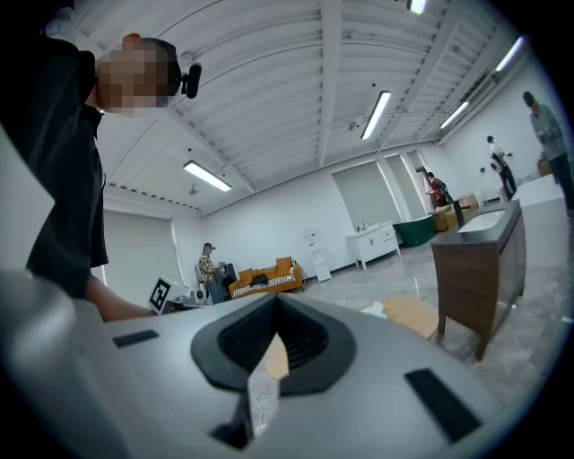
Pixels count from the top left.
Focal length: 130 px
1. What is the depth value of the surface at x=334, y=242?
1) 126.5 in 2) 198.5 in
1) 126.5 in
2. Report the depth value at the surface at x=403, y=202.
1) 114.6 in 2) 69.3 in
1) 114.6 in
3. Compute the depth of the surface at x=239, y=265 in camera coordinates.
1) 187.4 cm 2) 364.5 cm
2) 364.5 cm
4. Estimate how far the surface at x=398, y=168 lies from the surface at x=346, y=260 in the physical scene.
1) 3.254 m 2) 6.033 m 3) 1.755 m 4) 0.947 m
1) 3.254 m
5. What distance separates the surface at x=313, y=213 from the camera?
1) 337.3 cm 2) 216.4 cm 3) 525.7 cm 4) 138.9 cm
1) 337.3 cm
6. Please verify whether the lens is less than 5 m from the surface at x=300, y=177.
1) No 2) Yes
2) Yes
